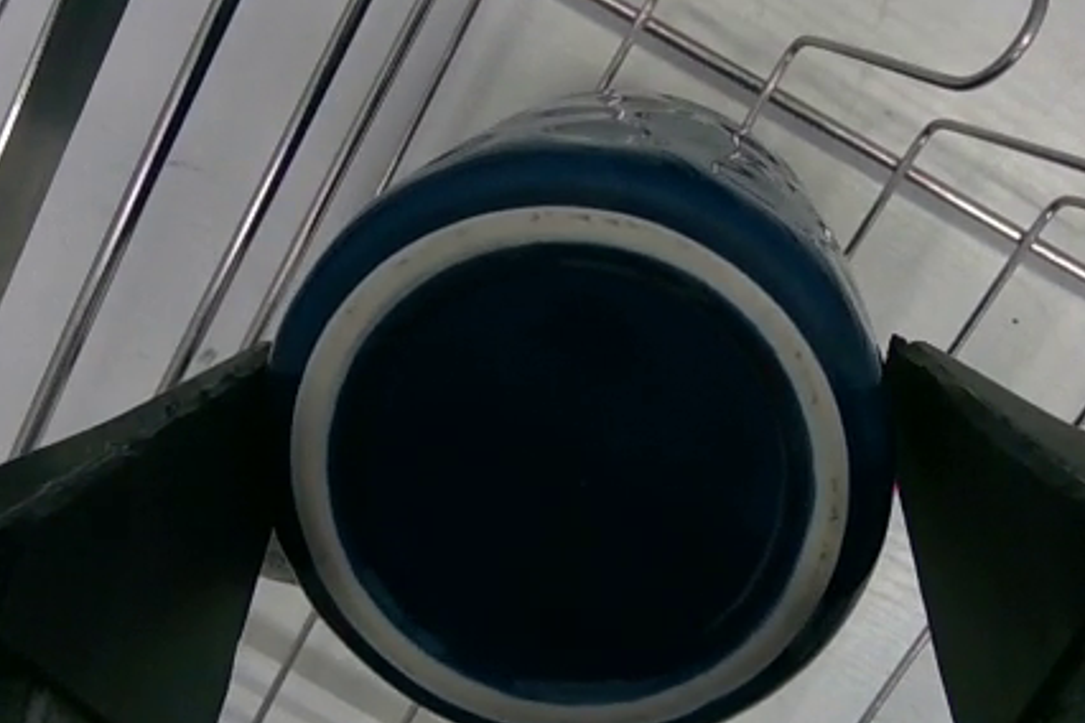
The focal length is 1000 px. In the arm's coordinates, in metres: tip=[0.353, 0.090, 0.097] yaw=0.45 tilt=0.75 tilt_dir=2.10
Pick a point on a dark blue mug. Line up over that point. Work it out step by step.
Dark blue mug: pixel (579, 367)
Where the gripper would land: (582, 413)
Error right in the picture ≈ 0.003 m
Error up in the picture ≈ 0.012 m
Picture right, in the arm's axes = (cos(yaw), sin(yaw)) = (cos(0.45), sin(0.45)) = (0.900, 0.435)
Picture up, in the arm's axes = (-sin(yaw), cos(yaw)) = (-0.435, 0.900)
Move = error right * picture right + error up * picture up = 0.003 * (0.900, 0.435) + 0.012 * (-0.435, 0.900) = (-0.003, 0.012) m
Target = tip + move = (0.353, 0.090) + (-0.003, 0.012) = (0.350, 0.102) m
Distance to move = sqrt((-0.003)^2 + 0.012^2) = 0.012 m
Lined up to begin with (within 0.02 m)? 0.012 < 0.02, so yes
